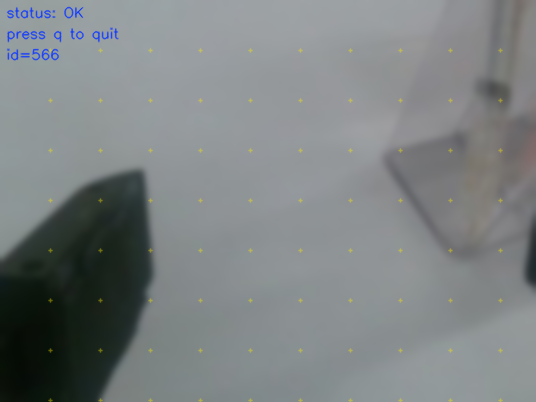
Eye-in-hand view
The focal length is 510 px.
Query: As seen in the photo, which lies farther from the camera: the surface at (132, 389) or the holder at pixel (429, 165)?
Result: holder at pixel (429, 165)
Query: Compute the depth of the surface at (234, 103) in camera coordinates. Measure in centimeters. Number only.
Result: 23.5
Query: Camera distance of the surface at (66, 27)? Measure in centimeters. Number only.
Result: 25.6
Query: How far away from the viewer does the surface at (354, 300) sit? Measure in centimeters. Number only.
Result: 18.2
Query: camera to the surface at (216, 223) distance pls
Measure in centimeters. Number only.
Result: 19.5
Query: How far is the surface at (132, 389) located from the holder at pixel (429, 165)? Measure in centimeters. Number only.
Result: 14.7
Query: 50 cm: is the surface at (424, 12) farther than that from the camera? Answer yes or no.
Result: No
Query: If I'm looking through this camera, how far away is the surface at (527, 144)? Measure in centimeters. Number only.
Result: 14.9
